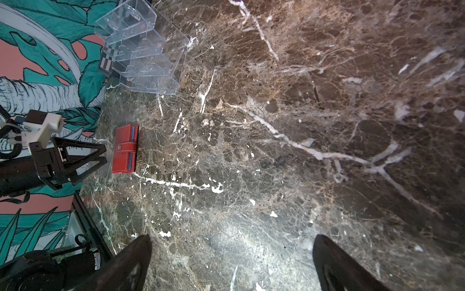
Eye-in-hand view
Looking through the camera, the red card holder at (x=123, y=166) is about 369mm away.
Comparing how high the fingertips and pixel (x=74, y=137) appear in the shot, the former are lower.
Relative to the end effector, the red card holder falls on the left.
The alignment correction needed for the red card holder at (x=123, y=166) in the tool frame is 245mm left and 108mm down.
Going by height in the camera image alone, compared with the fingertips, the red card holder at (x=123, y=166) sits higher.
